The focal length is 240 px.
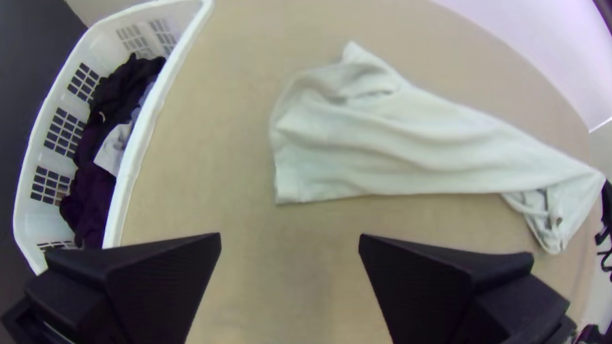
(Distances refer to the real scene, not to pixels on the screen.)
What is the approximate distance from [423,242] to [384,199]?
6.5 centimetres

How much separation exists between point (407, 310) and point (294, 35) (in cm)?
32.0

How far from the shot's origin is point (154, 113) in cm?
23.6

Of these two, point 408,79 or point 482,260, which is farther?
point 408,79

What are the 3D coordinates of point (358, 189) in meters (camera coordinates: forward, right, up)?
(0.222, 0.051, -0.016)

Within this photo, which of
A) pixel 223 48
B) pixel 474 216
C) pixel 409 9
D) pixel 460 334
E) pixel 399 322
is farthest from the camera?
pixel 409 9

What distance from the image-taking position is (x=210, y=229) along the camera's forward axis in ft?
0.708

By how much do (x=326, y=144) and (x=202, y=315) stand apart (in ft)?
0.695

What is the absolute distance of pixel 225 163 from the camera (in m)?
0.233

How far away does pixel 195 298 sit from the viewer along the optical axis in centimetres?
7.6

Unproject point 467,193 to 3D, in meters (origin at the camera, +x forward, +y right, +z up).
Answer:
(0.236, 0.196, -0.023)

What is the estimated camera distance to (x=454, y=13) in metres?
0.338

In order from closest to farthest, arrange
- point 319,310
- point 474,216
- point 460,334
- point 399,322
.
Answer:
1. point 460,334
2. point 399,322
3. point 319,310
4. point 474,216

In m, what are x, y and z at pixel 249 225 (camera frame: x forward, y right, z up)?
(0.219, -0.055, -0.052)

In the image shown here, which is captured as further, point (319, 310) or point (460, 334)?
point (319, 310)

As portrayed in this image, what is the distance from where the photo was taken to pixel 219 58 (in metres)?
0.267

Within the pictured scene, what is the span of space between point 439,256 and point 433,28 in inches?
16.48

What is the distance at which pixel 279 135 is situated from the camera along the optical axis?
0.712ft

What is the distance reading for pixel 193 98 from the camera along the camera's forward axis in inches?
9.88

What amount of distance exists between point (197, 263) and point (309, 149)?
158mm

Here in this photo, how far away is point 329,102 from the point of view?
21.2 centimetres

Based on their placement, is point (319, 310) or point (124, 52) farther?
point (124, 52)

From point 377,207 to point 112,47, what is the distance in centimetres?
66.5
